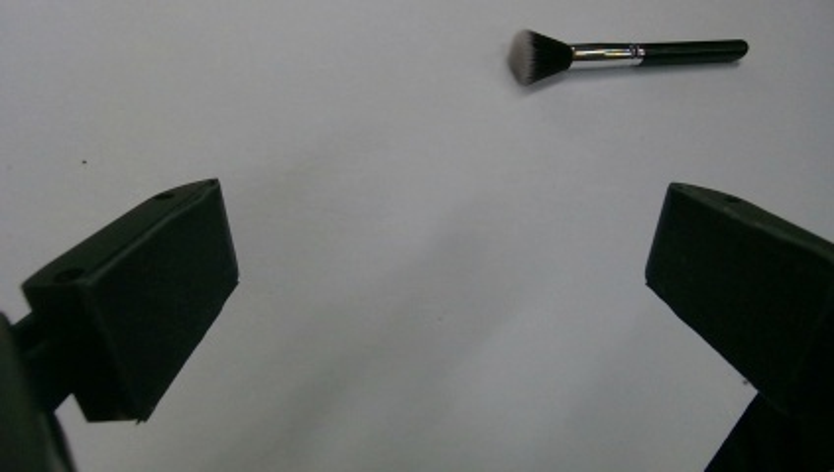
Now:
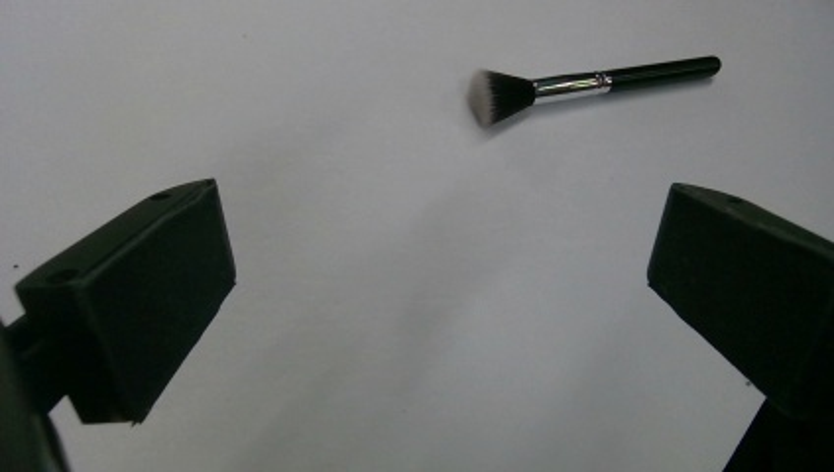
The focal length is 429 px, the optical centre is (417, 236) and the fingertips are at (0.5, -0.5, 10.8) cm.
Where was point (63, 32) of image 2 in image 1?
out of view
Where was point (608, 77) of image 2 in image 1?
[641, 49]
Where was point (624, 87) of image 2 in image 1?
[655, 62]
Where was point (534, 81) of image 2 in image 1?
[571, 46]
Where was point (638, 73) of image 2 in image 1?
[669, 49]
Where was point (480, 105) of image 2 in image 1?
[521, 60]
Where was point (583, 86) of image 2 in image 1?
[617, 55]
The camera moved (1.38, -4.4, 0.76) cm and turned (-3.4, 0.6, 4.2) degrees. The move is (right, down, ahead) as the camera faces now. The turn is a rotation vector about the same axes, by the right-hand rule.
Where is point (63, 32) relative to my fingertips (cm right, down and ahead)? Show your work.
In image 1: out of view, so can't triangulate
Estimated depth ≈ 22.1 cm
Right of the camera ≈ -18.4 cm
Down from the camera ≈ -10.6 cm
From the fingertips = (right, down, depth) - fingertips = (-18.4, -10.6, 22.1) - (0.5, -0.5, 10.8) = (-18.9, -10.1, 11.3) cm
Is that point where the fingertips would close? no
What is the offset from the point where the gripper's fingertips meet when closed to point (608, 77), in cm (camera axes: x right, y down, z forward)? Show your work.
In image 1: (641, 49)
Lens distortion: small
With the camera's turn undone = (641, 49) rotated by (3.4, -0.6, -4.2) degrees = (626, 3)
Disparity in y = 3 - 77 = -74 px
Pixels from centre = 3 - 236 = -233 px
Depth = (focal length * move down - pixels from centre * move ahead) / disparity = (429 * (-4.4) - (-233) * 0.76) / (-74) = (-1887.6 - (-177.08)) / (-74) = -1710.52 / (-74) = 23.1 cm
Right of the camera = (x - centre x) * depth / focal length = (608 - 417) * 23.1 / 429 = 10.3 cm
Down from the camera = (y - centre y) * depth / focal length = (77 - 236) * 23.1 / 429 = -8.6 cm
From the fingertips = (right, down, depth) - fingertips = (10.3, -8.6, 23.1) - (0.5, -0.5, 10.8) = (9.8, -8.1, 12.3) cm
Is that point where the fingertips would close? no
